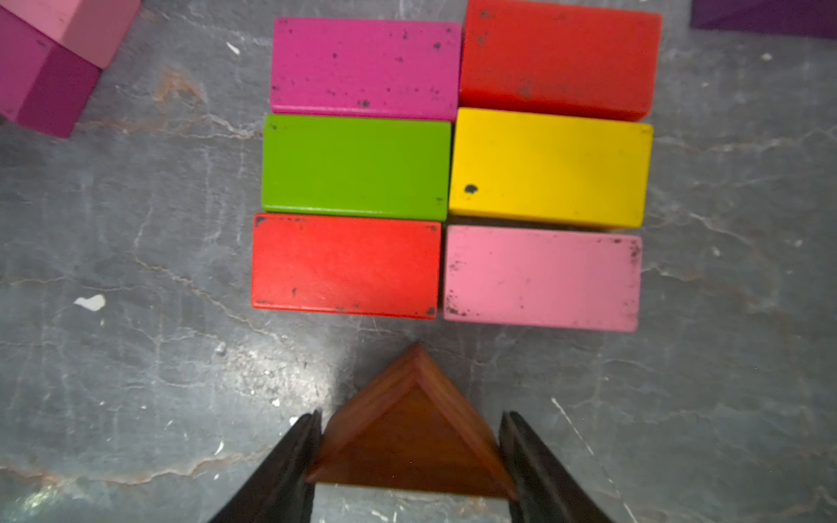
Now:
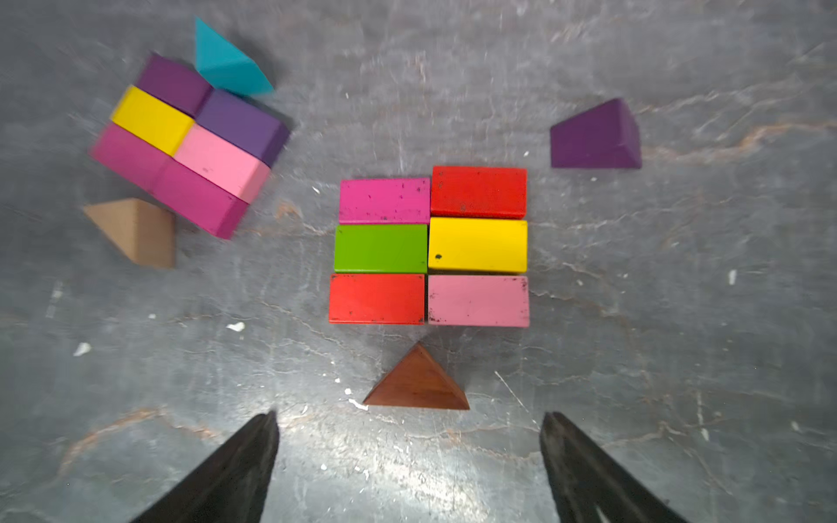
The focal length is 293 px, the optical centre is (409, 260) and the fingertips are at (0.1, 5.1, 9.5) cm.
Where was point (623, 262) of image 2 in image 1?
[799, 218]
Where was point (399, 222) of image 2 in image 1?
[394, 114]
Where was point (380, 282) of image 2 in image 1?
[353, 235]
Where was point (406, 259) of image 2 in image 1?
[407, 191]
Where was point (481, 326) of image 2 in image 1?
[545, 326]
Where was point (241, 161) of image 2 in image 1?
out of view
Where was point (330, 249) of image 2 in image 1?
[258, 166]
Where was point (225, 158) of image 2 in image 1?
out of view
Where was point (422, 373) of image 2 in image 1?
[428, 431]
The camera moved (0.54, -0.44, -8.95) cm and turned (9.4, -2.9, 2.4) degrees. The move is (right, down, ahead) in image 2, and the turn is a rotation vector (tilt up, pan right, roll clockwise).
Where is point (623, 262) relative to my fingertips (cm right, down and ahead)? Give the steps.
Same point in image 1: (799, 218)
Lens distortion: small
Corrected for the turn = (799, 218) rotated by (-9.4, 2.9, -2.4) degrees = (835, 248)
Parallax in x = 835 - 623 = 212 px
Pixels from centre = 835 - 409 = 426 px
Depth = (focal length * move right - pixels from centre * move ahead) / parallax = (293 * 0.54 - 426 * (-8.95)) / 212 = (158.22 - (-3812.7)) / 212 = 3970.92 / 212 = 18.7 cm
Right of the camera = (x - centre x) * depth / focal length = (623 - 409) * 18.7 / 293 = 13.7 cm
Down from the camera = (y - centre y) * depth / focal length = (262 - 260) * 18.7 / 293 = 0.1 cm
From the fingertips = (right, down, depth) - fingertips = (13.7, 0.1, 18.7) - (0.1, 5.1, 9.5) = (13.6, -5.0, 9.2) cm
Would closing now pinch that exact spot? no
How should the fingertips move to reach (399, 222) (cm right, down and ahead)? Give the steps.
Same point in image 1: (394, 114)
Lens distortion: small
Corrected for the turn = (394, 114) rotated by (-9.4, 2.9, -2.4) degrees = (405, 171)
Parallax in y = 171 - 222 = -51 px
Pixels from centre = 171 - 260 = -89 px
Depth = (focal length * move down - pixels from centre * move ahead) / parallax = (293 * (-0.44) - (-89) * (-8.95)) / (-51) = (-128.92 - 796.55) / (-51) = -925.47 / (-51) = 18.1 cm
Right of the camera ≈ -0.6 cm
Down from the camera ≈ -2.2 cm
From the fingertips = (right, down, depth) - fingertips = (-0.6, -2.2, 18.1) - (0.1, 5.1, 9.5) = (-0.7, -7.3, 8.6) cm
Would closing now pinch that exact spot? no
